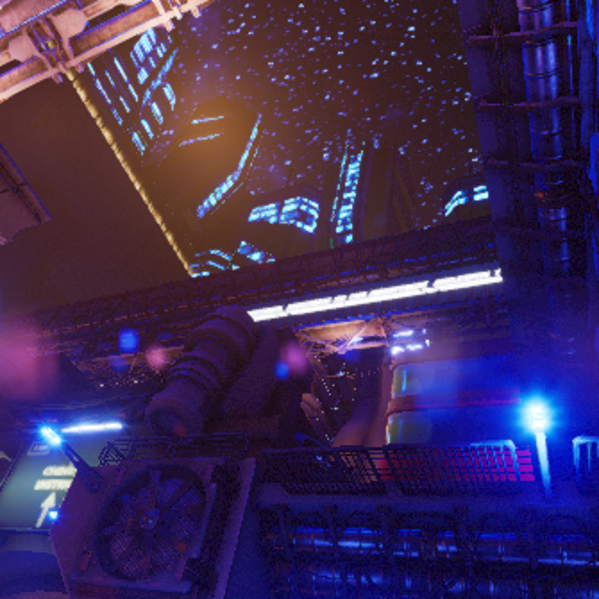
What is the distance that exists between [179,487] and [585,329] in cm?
1281

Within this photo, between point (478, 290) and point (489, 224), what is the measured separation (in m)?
6.19

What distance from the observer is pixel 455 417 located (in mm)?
41476

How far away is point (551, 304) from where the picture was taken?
17443 mm

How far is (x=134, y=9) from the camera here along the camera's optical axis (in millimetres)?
19752

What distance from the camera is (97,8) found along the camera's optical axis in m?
19.4

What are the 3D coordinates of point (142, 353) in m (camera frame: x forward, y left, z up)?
(56.74, 16.38, -5.72)

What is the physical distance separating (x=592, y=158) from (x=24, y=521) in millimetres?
25986

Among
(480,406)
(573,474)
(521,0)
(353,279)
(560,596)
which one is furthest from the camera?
(353,279)

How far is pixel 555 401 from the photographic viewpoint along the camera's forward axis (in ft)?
70.2

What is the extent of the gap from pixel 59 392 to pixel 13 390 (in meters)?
4.03

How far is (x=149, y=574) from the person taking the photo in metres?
14.6

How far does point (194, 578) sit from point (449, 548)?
22.4 ft

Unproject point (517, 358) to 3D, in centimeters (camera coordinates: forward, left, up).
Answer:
(2011, -702, -212)

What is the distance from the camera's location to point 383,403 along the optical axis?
62502 millimetres

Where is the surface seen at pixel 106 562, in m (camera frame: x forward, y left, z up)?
(15.59, 5.74, -7.83)

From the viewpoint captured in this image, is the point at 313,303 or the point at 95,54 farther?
the point at 313,303

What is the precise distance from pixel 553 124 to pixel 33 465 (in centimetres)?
2659

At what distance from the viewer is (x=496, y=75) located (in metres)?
14.3

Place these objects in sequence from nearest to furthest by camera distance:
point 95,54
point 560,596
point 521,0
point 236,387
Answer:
point 521,0, point 560,596, point 95,54, point 236,387

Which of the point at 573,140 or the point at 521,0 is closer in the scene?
the point at 521,0

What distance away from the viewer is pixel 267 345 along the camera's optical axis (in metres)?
30.8

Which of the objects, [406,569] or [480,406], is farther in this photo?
[480,406]
